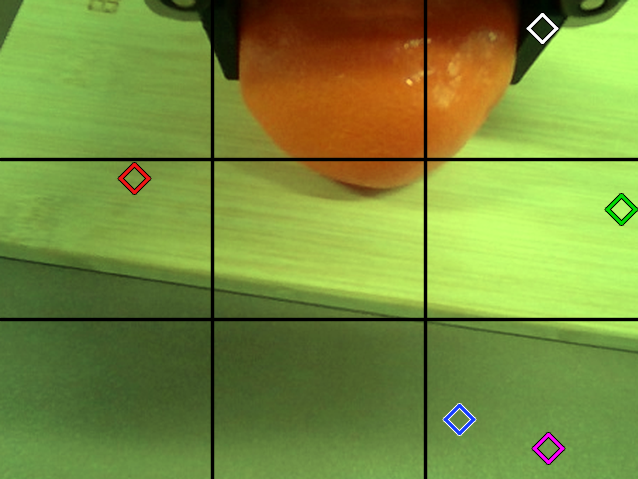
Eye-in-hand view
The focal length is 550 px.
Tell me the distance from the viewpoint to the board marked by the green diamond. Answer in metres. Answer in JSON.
{"answer_m": 0.160}
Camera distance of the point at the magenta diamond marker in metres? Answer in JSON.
{"answer_m": 0.147}
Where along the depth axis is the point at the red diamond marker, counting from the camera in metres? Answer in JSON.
{"answer_m": 0.163}
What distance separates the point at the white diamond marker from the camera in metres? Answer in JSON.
{"answer_m": 0.123}
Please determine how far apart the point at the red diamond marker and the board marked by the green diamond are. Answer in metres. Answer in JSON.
{"answer_m": 0.146}
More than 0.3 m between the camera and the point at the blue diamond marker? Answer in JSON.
{"answer": false}
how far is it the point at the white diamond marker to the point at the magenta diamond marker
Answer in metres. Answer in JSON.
{"answer_m": 0.110}
